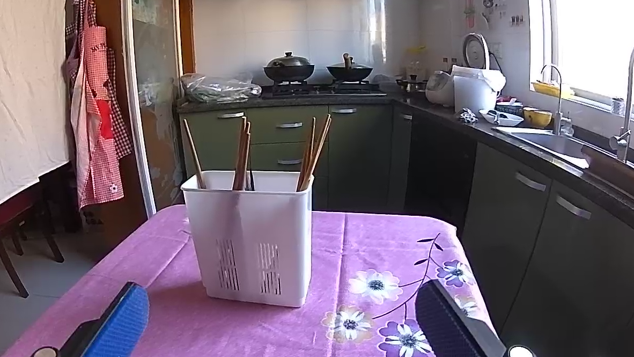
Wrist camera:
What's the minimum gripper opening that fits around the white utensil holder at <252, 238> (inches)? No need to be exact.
approx. 5 inches
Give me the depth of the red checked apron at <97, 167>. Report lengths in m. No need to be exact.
approx. 1.25 meters
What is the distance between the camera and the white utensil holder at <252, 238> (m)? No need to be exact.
approx. 0.36 meters
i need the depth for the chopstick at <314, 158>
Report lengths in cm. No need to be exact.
approx. 35 centimeters
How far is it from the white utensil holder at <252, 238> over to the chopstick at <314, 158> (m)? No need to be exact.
approx. 0.11 meters
